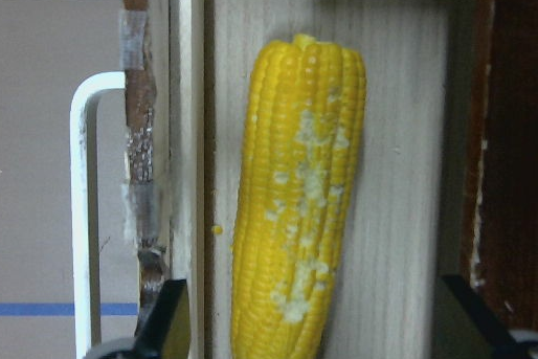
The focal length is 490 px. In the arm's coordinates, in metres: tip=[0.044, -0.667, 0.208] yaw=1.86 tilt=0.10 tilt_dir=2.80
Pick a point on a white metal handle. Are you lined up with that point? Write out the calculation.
White metal handle: pixel (89, 92)
Where the gripper would land: (297, 256)
Offset right in the picture ~ -0.086 m
Offset up in the picture ~ 0.071 m
Picture right, in the arm's axes = (cos(yaw), sin(yaw)) = (cos(1.86), sin(1.86)) = (-0.285, 0.958)
Picture up, in the arm's axes = (-sin(yaw), cos(yaw)) = (-0.958, -0.285)
Move = offset right * picture right + offset up * picture up = -0.086 * (-0.285, 0.958) + 0.071 * (-0.958, -0.285) = (-0.044, -0.103) m
New position = tip + move = (0.044, -0.667) + (-0.044, -0.103) = (0.000, -0.770) m
Length of the move = sqrt((-0.044)**2 + (-0.103)**2) = 0.112 m
Lined up (within 0.02 m)? 0.112 >= 0.02, so no
